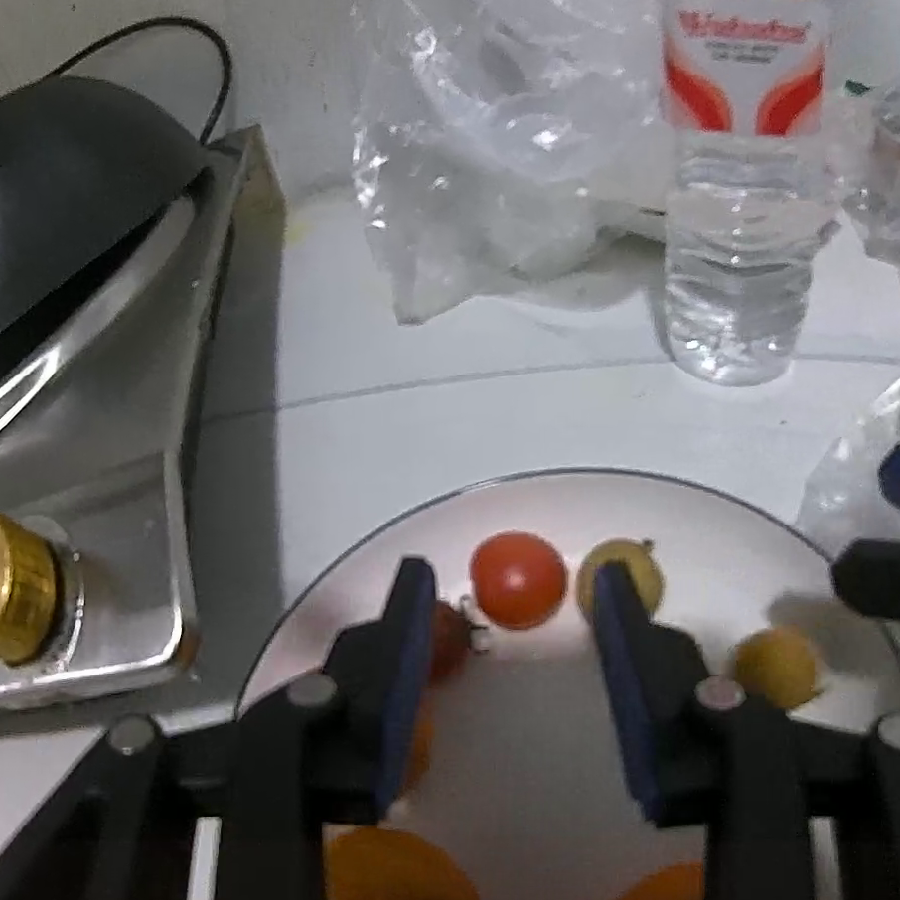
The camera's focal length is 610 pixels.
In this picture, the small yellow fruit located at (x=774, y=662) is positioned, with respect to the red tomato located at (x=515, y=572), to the right.
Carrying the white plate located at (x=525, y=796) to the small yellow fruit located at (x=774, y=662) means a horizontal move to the right in the frame.
